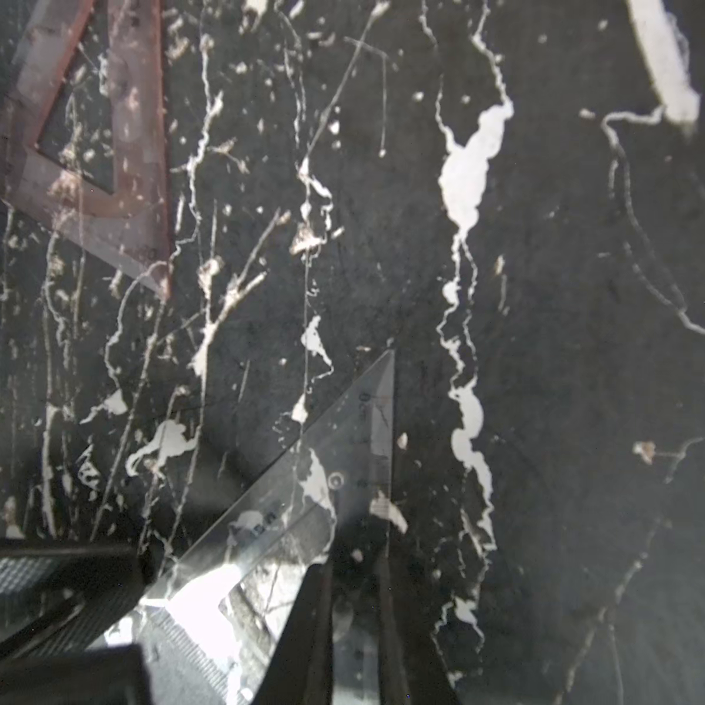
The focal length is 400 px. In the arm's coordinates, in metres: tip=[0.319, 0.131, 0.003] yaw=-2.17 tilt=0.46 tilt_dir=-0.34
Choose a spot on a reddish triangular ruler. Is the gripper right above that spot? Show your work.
Reddish triangular ruler: at (140, 153)
Spot straight below the gripper: (376, 585)
Gap right in the image ~ -0.059 m
Gap up in the image ~ 0.097 m
Image right, in the arm's axes = (cos(yaw), sin(yaw)) = (cos(-2.17), sin(-2.17)) = (-0.564, -0.826)
Image up, in the arm's axes = (-sin(yaw), cos(yaw)) = (0.826, -0.564)
Move = gap right * image right + gap up * image up = -0.059 * (-0.564, -0.826) + 0.097 * (0.826, -0.564) = (0.113, -0.006) m
Goal = tip + move = (0.319, 0.131) + (0.113, -0.006) = (0.432, 0.125) m
Length of the move = sqrt(0.113**2 + (-0.006)**2) = 0.113 m
Lined up (within 0.02 m)? 0.113 >= 0.02, so no
